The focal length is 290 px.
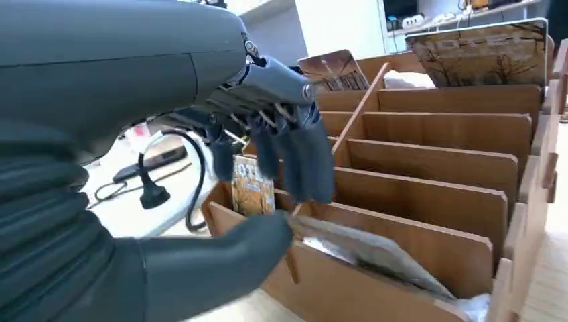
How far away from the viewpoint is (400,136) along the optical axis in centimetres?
17.8

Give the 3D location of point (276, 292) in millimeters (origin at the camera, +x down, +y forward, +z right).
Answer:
(92, 202, -8)

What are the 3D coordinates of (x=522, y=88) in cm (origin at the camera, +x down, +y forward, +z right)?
(-3.7, 14.1, 11.6)

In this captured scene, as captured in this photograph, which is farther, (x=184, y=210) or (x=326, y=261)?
(x=184, y=210)

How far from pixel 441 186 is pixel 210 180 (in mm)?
307

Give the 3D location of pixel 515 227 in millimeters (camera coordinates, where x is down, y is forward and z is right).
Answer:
(23, 102, 82)

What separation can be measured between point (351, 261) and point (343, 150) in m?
0.071

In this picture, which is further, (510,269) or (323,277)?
(323,277)

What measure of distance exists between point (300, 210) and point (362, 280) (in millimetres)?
51

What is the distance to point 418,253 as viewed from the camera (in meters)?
0.128

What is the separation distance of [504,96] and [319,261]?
0.128 m

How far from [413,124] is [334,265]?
94 millimetres

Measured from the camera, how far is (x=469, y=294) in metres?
0.119

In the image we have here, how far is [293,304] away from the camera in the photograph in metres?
0.191

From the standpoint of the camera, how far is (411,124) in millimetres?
169

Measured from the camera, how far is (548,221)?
0.199 metres

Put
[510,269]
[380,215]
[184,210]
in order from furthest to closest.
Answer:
[184,210]
[380,215]
[510,269]

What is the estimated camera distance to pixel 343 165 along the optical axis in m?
0.182

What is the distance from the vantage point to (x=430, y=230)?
118mm

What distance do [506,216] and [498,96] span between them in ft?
0.229

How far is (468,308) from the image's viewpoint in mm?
106

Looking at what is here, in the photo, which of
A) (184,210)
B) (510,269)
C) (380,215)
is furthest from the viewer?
(184,210)
